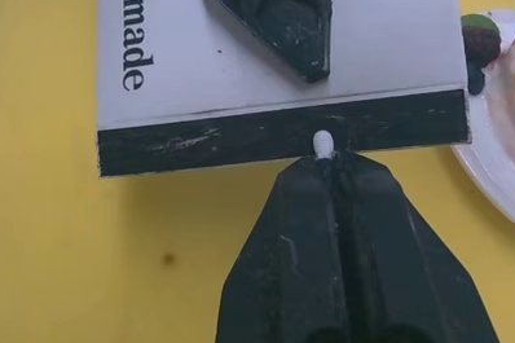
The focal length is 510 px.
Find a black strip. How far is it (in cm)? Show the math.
Location: (418, 119)
Edges: (98, 153), (466, 115)
Size in the image = √((466 - 98)² + (153 - 115)²) = 370 px
Actual size ≈ 8.0 cm
Depth = focal length × actual size / size in the image = 510 × 8.0 / 370 = 11.0 cm
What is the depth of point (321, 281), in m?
0.06
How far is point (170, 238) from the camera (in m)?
0.15
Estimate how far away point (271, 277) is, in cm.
6.6
